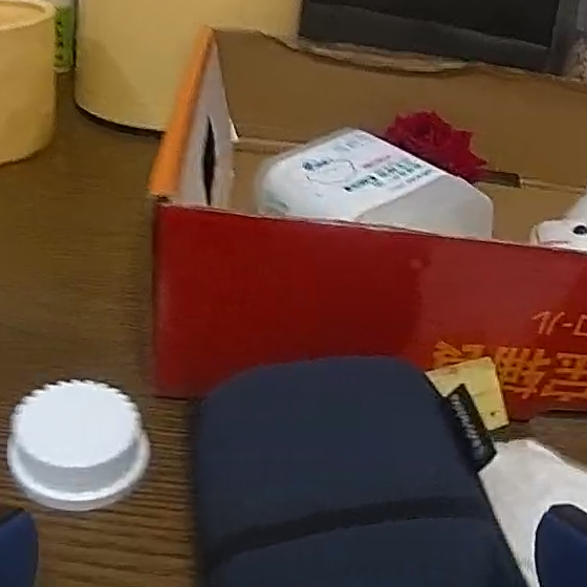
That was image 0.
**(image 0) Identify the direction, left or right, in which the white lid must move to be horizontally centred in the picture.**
Right

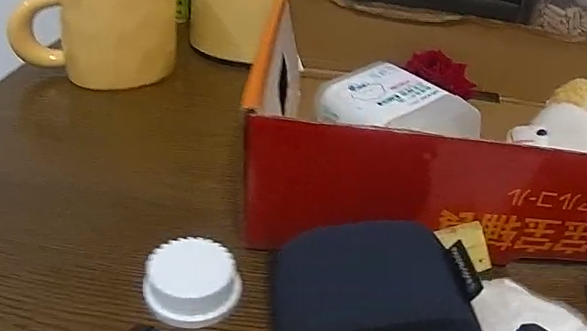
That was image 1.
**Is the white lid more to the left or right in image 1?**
Left

